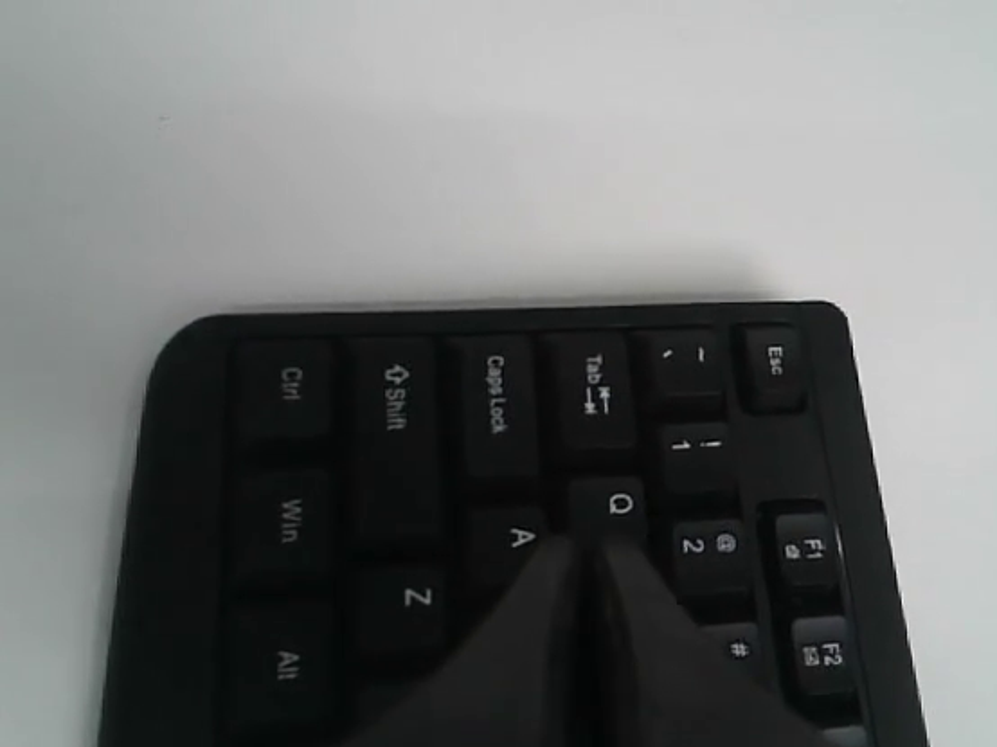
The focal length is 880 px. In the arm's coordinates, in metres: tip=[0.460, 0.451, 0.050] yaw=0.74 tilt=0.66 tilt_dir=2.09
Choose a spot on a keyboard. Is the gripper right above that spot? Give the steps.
Keyboard: at (353, 476)
Where the gripper would land: (525, 646)
Offset right in the picture ~ -0.035 m
Offset up in the picture ~ 0.029 m
Picture right, in the arm's axes = (cos(yaw), sin(yaw)) = (cos(0.74), sin(0.74)) = (0.738, 0.674)
Picture up, in the arm's axes = (-sin(yaw), cos(yaw)) = (-0.674, 0.738)
Move = offset right * picture right + offset up * picture up = -0.035 * (0.738, 0.674) + 0.029 * (-0.674, 0.738) = (-0.045, -0.002) m
Target = tip + move = (0.460, 0.451) + (-0.045, -0.002) = (0.415, 0.449) m
Distance to move = sqrt((-0.045)**2 + (-0.002)**2) = 0.045 m
Lined up (within 0.02 m)? 0.045 >= 0.02, so no
